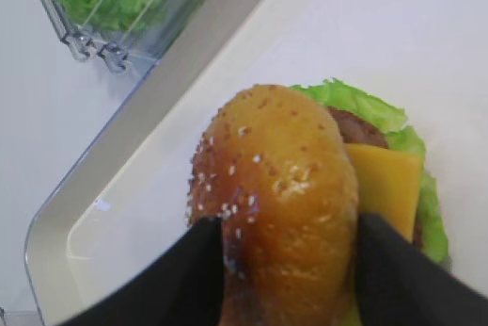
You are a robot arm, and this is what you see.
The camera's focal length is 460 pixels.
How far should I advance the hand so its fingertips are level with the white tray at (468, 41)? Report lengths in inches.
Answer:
4.0 in.
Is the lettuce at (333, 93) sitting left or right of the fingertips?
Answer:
Right.
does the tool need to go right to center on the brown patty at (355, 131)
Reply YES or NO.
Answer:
YES.
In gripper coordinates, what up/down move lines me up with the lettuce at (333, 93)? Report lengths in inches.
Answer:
0.9 in up.
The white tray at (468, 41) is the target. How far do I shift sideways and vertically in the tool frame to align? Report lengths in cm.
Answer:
8.0 cm to the right, 4.4 cm up.
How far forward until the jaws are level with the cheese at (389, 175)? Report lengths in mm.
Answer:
38 mm.
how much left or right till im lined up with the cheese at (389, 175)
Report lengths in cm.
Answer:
3.5 cm to the right.
